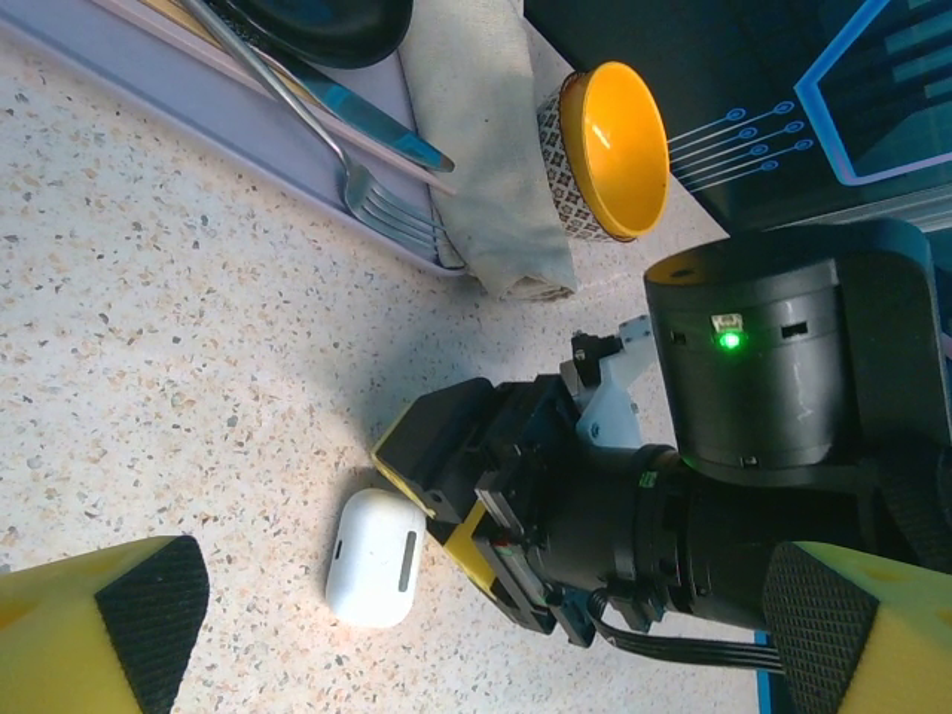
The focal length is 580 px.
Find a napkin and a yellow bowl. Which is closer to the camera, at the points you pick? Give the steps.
Napkin: at (484, 134), depth ≈ 35.1 cm
Yellow bowl: at (618, 125), depth ≈ 41.0 cm
Comparison: 35.1 < 41.0
Answer: napkin
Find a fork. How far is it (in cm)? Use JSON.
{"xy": [394, 223], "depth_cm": 31.0}
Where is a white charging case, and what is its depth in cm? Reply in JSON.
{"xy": [374, 555], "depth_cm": 26.3}
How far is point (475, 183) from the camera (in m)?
0.346
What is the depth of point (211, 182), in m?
0.243
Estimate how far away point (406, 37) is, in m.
0.327
